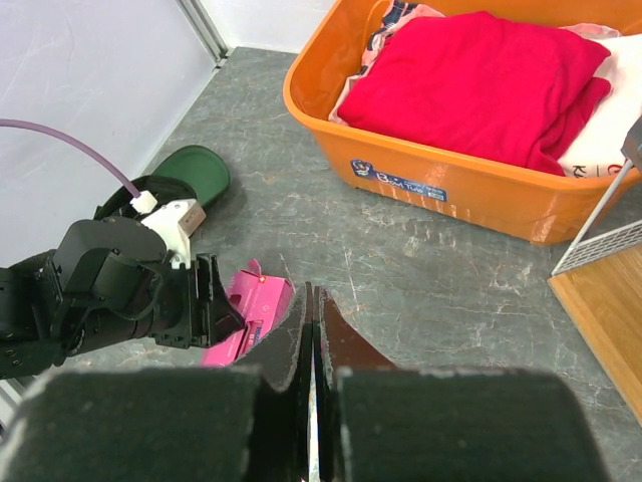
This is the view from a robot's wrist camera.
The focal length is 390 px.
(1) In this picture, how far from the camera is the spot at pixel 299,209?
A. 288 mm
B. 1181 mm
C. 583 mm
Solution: C. 583 mm
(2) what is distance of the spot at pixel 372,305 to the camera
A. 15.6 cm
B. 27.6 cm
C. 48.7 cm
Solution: C. 48.7 cm
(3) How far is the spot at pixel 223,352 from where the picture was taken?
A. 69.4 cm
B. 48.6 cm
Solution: B. 48.6 cm
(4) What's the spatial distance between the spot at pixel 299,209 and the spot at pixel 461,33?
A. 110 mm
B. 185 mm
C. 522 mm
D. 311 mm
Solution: D. 311 mm
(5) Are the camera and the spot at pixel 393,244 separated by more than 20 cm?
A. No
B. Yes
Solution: B. Yes
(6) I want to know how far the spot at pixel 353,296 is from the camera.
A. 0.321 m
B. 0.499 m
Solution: B. 0.499 m
